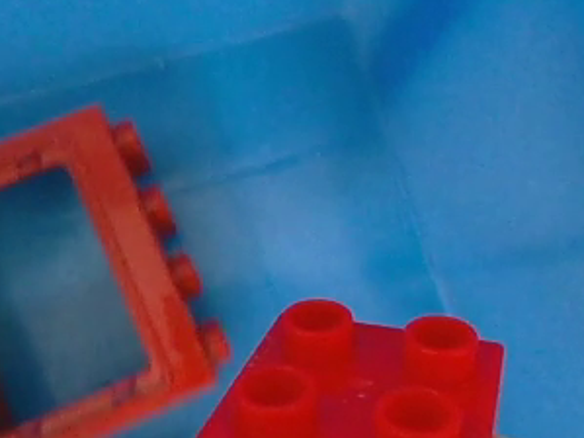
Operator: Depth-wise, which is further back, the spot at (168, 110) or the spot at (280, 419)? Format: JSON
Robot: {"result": "spot at (168, 110)"}
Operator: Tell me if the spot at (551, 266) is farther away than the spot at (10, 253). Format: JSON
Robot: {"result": false}
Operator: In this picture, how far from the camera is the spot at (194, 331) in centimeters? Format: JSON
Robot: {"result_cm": 15.8}
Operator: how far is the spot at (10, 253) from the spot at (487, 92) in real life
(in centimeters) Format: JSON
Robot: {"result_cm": 11.7}
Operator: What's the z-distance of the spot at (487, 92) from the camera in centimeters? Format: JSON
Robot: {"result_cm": 13.0}
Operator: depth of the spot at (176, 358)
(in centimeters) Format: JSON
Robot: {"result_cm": 15.7}
